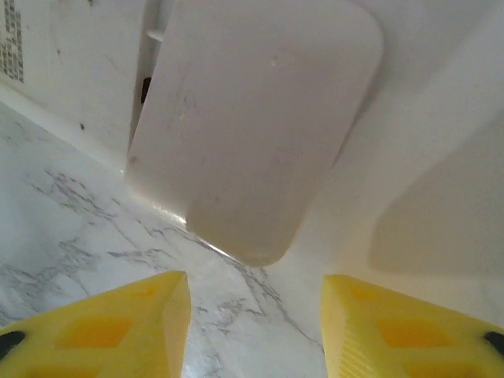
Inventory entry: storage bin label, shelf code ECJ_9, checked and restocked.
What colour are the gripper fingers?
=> Yellow with orange areas
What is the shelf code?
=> The shelf code is ECJ_9.
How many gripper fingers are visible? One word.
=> Two
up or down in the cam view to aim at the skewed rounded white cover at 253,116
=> up
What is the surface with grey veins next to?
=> The marbled surface is next to a white object with a rounded cover.
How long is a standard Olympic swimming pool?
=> A standard Olympic swimming pool is 50 metres long.
